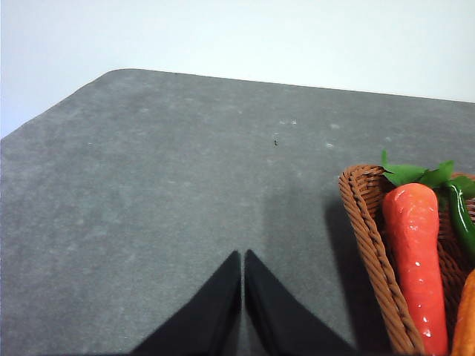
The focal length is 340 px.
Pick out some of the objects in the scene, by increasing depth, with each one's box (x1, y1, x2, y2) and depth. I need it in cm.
red pepper: [383, 183, 448, 355], 25.6 cm
green chili pepper: [445, 180, 475, 265], 28.1 cm
green leaf: [419, 160, 453, 188], 29.3 cm
green leaf: [381, 150, 427, 186], 29.4 cm
brown wicker basket: [339, 165, 471, 354], 29.9 cm

